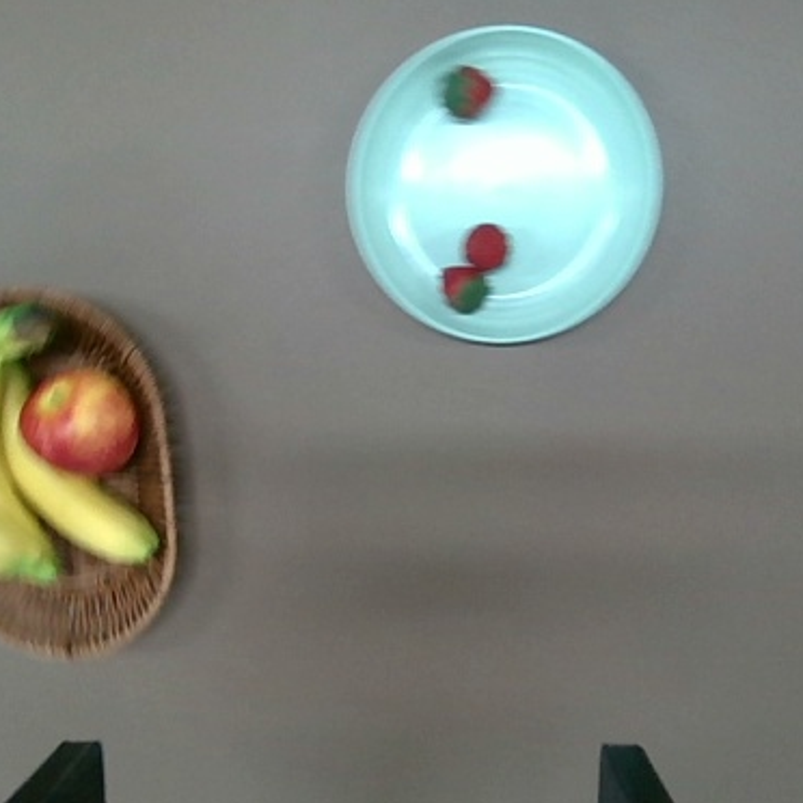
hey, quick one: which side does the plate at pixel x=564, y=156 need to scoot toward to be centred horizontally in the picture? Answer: left
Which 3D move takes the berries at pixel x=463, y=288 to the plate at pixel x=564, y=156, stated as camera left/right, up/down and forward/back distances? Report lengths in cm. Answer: 6.6 to the right, 8.5 up, 0.8 back
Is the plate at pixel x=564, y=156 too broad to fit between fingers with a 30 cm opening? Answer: no
